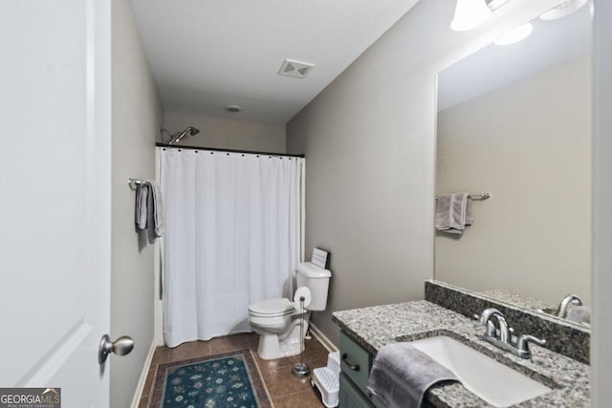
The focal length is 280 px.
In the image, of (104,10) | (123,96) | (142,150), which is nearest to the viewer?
(104,10)

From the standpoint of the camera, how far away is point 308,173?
10.1ft

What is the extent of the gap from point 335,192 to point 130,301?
1683 mm

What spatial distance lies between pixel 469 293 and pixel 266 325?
1.61 meters

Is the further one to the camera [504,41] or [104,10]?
[504,41]

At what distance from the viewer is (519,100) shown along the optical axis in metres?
1.09

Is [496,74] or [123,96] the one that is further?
[123,96]

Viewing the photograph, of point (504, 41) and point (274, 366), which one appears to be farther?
point (274, 366)

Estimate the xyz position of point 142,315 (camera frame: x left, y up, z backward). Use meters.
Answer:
(1.19, -0.82, -2.04)

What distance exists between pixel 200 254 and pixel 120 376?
138cm

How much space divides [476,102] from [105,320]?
1638 millimetres

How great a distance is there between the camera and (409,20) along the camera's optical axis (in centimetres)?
163

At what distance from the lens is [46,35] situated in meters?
0.50

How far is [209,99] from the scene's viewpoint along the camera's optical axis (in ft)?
9.72

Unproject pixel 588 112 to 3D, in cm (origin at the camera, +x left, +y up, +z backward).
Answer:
(-89, 29, -88)

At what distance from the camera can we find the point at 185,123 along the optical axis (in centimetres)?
340

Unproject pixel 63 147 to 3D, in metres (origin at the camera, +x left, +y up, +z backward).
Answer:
(0.48, 0.11, -0.55)

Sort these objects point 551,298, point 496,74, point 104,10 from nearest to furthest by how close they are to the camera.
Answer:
point 104,10 → point 551,298 → point 496,74

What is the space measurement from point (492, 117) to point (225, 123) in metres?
3.08

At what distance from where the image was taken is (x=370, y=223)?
6.44ft

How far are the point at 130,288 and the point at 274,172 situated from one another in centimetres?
180

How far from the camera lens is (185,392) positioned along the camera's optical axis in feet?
6.28

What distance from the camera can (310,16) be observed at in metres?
1.69
